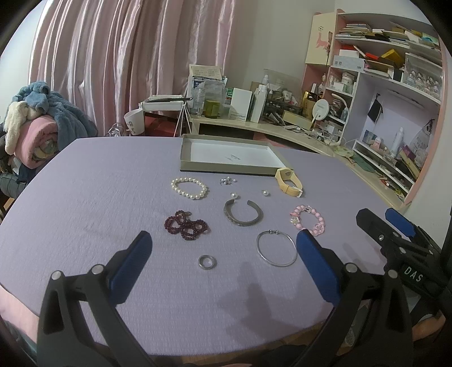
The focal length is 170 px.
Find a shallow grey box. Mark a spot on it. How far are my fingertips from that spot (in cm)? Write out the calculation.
Where the fingertips would meet: pixel (225, 229), depth: about 13.1 cm
Shallow grey box: pixel (203, 153), depth: about 49.4 cm
Ahead = object depth - fingertip depth = 49.4 - 13.1 = 36.3 cm
Right of the fingertips: about -6.4 cm
Down from the fingertips: about -12.5 cm
Straight-line distance = sqrt(ahead^2 + right^2 + down^2) = sqrt(36.3^2 + (-6.4)^2 + (-12.5)^2) = 38.9 cm
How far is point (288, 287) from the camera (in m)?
0.202
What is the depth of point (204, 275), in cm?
20.4
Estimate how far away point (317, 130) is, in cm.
108.9
